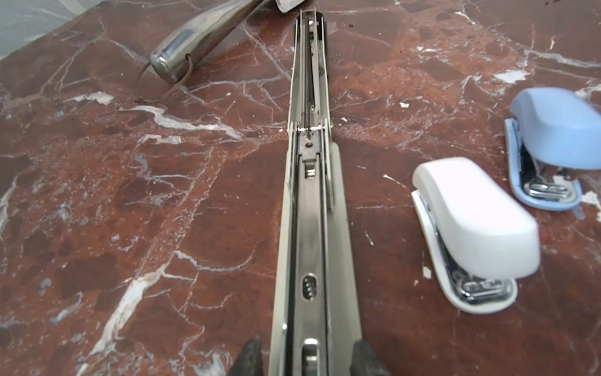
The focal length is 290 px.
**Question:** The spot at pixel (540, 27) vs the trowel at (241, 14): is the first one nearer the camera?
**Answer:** Yes

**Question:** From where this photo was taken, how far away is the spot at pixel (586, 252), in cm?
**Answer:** Close to 13 cm.

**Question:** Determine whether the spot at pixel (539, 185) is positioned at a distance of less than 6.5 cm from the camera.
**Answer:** No

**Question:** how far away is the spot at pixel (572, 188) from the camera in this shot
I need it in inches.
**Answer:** Roughly 5 in.

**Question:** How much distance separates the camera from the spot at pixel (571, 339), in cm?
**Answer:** Somewhere near 11 cm.

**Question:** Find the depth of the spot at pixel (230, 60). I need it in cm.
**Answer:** About 28 cm from the camera.

